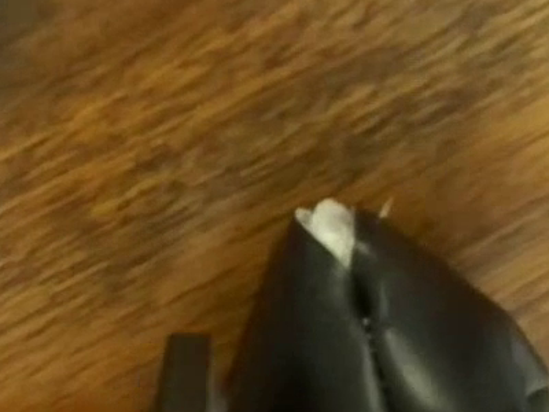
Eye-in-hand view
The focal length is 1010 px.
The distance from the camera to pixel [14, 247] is 181 millimetres.
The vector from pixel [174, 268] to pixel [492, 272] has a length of 63 millimetres.
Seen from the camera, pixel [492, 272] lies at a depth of 199 millimetres.
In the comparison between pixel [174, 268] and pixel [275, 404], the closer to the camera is pixel [275, 404].
